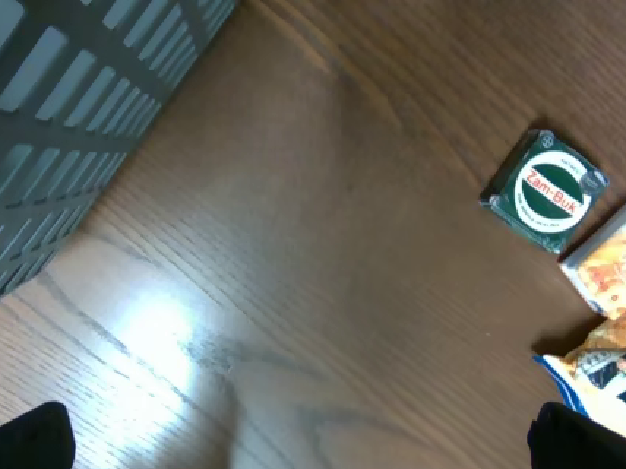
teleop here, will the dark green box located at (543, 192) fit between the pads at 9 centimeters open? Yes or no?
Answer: Yes
